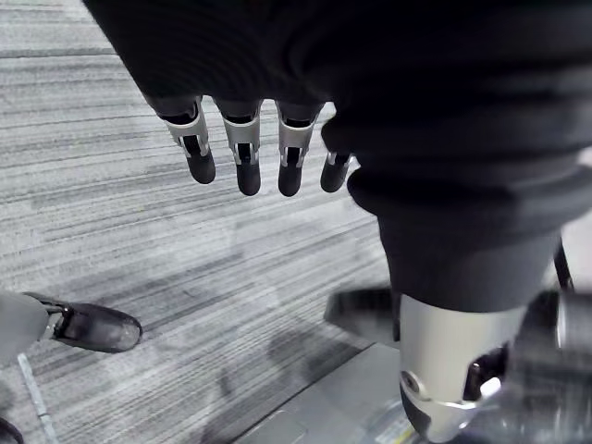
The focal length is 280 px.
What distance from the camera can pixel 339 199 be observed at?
0.728 meters

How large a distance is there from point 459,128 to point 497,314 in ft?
0.160

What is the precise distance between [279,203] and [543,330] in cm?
54.3

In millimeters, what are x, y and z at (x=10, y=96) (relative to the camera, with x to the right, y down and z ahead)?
(-472, -217, 442)

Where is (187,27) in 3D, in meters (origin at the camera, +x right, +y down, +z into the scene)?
(-0.023, -0.040, 0.055)

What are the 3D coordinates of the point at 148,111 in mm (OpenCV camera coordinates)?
(-297, -229, 537)

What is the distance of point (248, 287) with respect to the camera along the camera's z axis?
57.2 cm

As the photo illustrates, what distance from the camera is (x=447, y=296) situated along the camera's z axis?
0.067 m

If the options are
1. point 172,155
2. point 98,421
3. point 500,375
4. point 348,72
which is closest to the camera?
point 348,72

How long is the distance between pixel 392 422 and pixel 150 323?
431 mm

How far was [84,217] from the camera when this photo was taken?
464 mm

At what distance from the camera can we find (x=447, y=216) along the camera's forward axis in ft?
0.177

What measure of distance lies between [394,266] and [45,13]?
0.738 metres

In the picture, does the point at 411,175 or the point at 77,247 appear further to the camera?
the point at 77,247

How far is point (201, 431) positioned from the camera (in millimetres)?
490

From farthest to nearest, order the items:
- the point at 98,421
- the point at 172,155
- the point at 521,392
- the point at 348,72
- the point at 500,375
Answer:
1. the point at 172,155
2. the point at 98,421
3. the point at 521,392
4. the point at 500,375
5. the point at 348,72

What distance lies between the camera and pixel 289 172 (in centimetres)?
16.6

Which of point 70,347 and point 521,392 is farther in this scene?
point 70,347

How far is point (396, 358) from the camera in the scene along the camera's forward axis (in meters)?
0.614

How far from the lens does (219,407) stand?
50.9 centimetres

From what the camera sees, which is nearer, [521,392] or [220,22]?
[220,22]

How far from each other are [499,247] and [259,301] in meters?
0.556

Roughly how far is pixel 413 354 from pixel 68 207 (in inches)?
22.14
